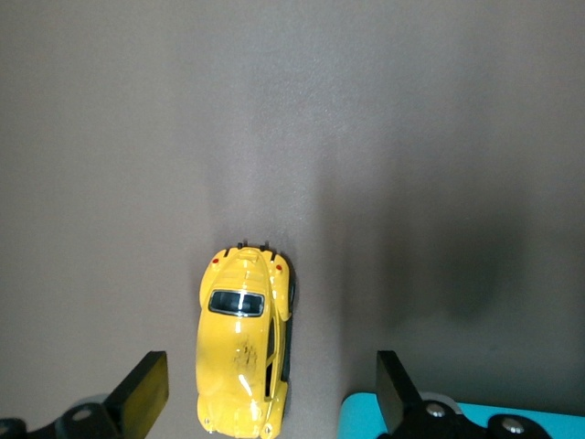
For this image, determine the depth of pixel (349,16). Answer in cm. Maybe 16.2 centimeters.
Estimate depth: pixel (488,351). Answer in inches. Around 7.0 inches.
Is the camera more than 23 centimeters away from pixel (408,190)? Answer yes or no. no
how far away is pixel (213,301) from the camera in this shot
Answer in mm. Pixel (213,301) sits about 170 millimeters away.
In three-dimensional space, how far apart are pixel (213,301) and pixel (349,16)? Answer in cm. Roughly 14.8 centimeters.
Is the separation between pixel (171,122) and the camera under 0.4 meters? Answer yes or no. yes
